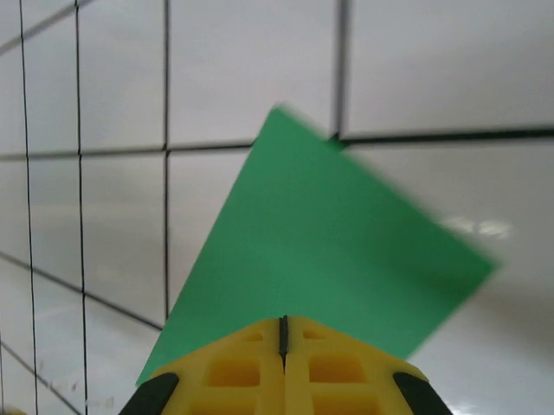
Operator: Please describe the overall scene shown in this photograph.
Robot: A flat green sheet, apparently of paper, lies on a glossy white surface marked with a grid of dark lines. The yellow jaws of a gripper, with black parts at the sides and centre, are visible at the bottom edge. Parts of the image are blurred, and light reflects off the white surface.
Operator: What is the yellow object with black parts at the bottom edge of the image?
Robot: It appears to be the gripper associated with the camera.
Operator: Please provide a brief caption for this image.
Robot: Gripper above a green sheet on white tiles
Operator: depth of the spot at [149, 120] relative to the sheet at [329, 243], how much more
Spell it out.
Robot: six centimetres
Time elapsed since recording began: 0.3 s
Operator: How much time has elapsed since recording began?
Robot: 0.3 seconds
